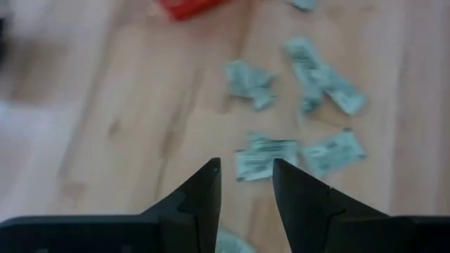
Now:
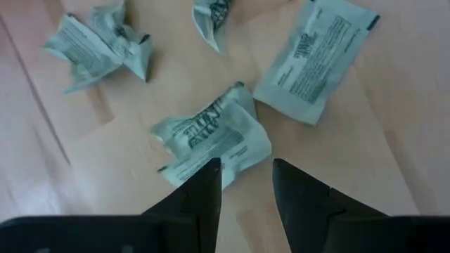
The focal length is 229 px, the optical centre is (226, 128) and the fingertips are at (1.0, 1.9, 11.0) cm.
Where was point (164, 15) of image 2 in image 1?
[286, 92]
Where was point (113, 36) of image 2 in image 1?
[259, 86]
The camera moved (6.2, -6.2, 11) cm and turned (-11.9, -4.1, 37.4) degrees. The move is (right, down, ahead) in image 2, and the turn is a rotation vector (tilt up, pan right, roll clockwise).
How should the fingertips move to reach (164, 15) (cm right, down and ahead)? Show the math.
In image 1: (286, 92)
Lens distortion: small
Without the rotation = (286, 92) rotated by (11.9, 4.1, -37.4) degrees = (254, 5)
Parallax in x = 254 - 164 = 90 px
Pixels from centre = 254 - 226 = 28 px
Depth = (focal length * move right - pixels from centre * move ahead) / parallax = (229 * 6.2 - 28 * 11) / 90 = (1419.8 - 308) / 90 = 1111.8 / 90 = 12.4 cm
Right of the camera = (x - centre x) * depth / focal length = (164 - 226) * 12.4 / 229 = -3.4 cm
Down from the camera = (y - centre y) * depth / focal length = (15 - 128) * 12.4 / 229 = -6.1 cm
Offset = (right, down, depth) - fingertips = (-3.4, -6.1, 12.4) - (1.0, 1.9, 11.0) = (-4.4, -8.0, 1.4) cm
Between the fingers? no
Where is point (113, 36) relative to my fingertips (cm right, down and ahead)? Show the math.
In image 1: (259, 86)
Lens distortion: small
Without the rotation = (259, 86) rotated by (11.9, 4.1, -37.4) degrees = (227, 19)
Parallax in x = 227 - 113 = 114 px
Pixels from centre = 227 - 226 = 1 px
Depth = (focal length * move right - pixels from centre * move ahead) / parallax = (229 * 6.2 - 1 * 11) / 114 = (1419.8 - 11) / 114 = 1408.8 / 114 = 12.4 cm
Right of the camera = (x - centre x) * depth / focal length = (113 - 226) * 12.4 / 229 = -6.1 cm
Down from the camera = (y - centre y) * depth / focal length = (36 - 128) * 12.4 / 229 = -5.0 cm
Offset = (right, down, depth) - fingertips = (-6.1, -5.0, 12.4) - (1.0, 1.9, 11.0) = (-7.1, -6.9, 1.4) cm
Between the fingers? no
